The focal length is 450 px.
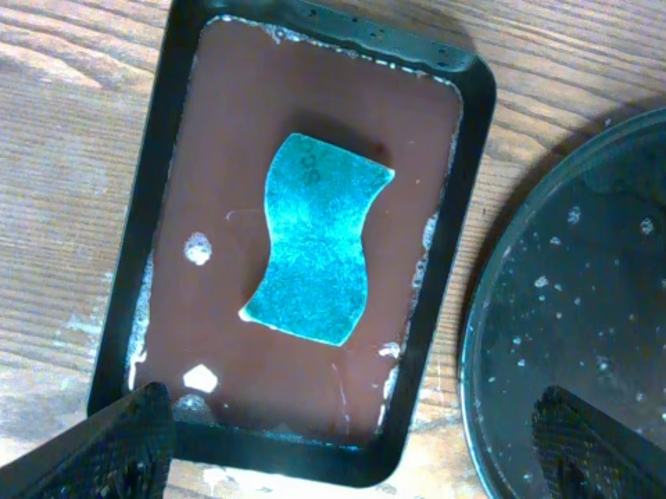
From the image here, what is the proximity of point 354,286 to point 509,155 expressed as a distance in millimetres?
140

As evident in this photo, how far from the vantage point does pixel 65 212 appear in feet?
0.94

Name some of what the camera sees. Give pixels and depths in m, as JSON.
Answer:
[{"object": "small red-brown tray", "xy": [226, 125], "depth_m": 0.282}]

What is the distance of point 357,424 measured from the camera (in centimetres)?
30.7

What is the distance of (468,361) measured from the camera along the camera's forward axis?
0.30m

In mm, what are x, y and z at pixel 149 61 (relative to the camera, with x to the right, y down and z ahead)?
(-112, -115, 280)

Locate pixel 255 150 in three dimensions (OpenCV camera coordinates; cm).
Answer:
(-4.8, -6.2, 28.5)

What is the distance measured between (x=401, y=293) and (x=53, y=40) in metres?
0.26

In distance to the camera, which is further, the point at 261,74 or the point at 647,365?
the point at 647,365

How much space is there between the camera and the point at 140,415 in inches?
3.35

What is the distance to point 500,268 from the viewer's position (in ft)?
0.97

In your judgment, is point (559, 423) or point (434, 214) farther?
point (434, 214)

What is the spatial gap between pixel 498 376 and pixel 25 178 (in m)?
0.33

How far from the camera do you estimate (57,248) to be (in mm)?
287

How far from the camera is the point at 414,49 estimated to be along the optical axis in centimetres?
26.8

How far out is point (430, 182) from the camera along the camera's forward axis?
0.29 meters

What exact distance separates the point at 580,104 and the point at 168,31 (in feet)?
0.87
